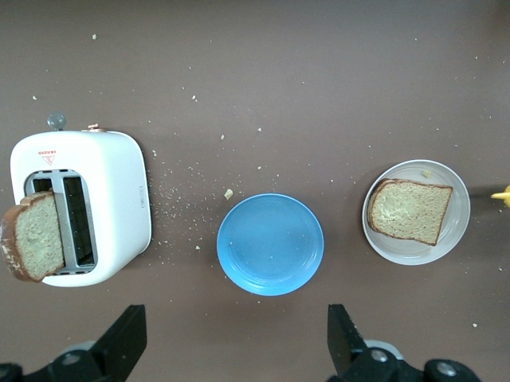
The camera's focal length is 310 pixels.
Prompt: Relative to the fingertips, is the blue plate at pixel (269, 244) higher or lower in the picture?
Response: The blue plate at pixel (269, 244) is higher in the picture.

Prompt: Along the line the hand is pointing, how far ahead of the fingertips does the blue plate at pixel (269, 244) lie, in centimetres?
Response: Along the tool axis, the blue plate at pixel (269, 244) sits beyond the tool tip by 41.9 cm.

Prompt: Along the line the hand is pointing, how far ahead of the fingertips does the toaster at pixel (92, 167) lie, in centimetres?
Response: Along the tool axis, the toaster at pixel (92, 167) sits beyond the tool tip by 25.4 cm.

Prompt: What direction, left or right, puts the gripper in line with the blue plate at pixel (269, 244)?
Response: Measured against the claw, the blue plate at pixel (269, 244) lies right.

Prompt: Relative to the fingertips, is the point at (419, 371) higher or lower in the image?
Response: In the image, the point at (419, 371) appears lower than the fingertips.

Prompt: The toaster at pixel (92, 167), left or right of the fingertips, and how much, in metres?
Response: Relative to the jaws, the side-to-side position of the toaster at pixel (92, 167) is 0.211 m to the left.

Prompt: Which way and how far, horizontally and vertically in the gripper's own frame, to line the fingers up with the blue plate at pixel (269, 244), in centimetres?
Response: To center the blue plate at pixel (269, 244) on the tool axis, the gripper moves 3.3 cm to the right and 7.0 cm down.

